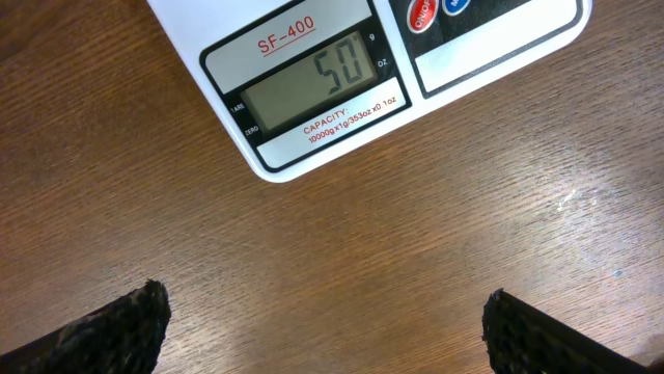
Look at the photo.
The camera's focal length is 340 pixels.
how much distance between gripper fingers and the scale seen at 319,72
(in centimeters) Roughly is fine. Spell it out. Nine centimetres.
